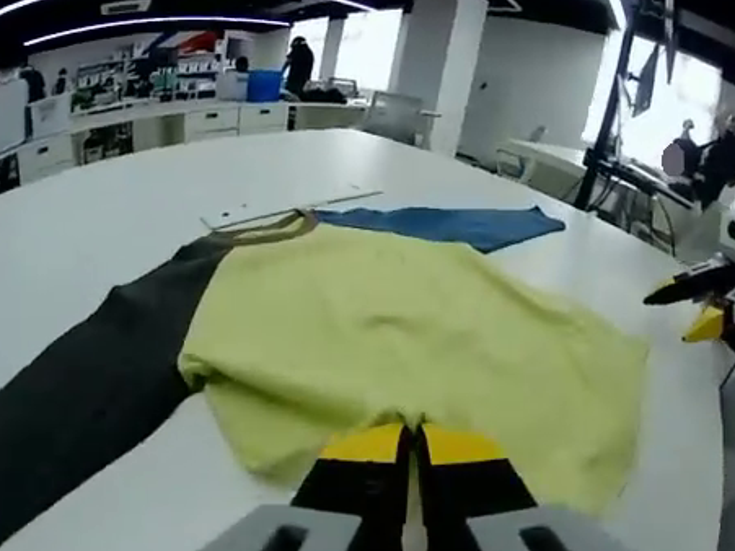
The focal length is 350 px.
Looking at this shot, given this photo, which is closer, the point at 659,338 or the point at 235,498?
the point at 235,498

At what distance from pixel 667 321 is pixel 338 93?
296.5 centimetres

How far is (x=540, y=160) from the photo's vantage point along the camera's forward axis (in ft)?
6.428

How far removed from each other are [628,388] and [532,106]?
493.6cm

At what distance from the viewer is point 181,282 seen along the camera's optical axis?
275 mm

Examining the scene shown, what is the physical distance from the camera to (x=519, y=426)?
18.9 centimetres

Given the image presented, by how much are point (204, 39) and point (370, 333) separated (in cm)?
718.2

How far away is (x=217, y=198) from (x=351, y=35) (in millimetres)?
6234

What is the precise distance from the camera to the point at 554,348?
10.19 inches

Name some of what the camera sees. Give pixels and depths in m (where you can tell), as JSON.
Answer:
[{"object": "dark sleeve", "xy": [69, 401]}, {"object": "garment", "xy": [408, 344], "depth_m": 0.249}]

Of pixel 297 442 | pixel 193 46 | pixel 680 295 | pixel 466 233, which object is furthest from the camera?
pixel 193 46

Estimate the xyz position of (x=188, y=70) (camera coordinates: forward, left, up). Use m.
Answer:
(4.634, 3.261, 3.540)

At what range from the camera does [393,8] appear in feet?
14.793

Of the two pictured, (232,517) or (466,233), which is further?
(466,233)

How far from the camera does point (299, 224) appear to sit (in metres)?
0.400

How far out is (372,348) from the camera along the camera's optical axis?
0.242 metres

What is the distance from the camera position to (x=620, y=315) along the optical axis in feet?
1.052

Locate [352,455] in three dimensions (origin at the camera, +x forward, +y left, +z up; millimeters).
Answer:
(92, 6, -53)
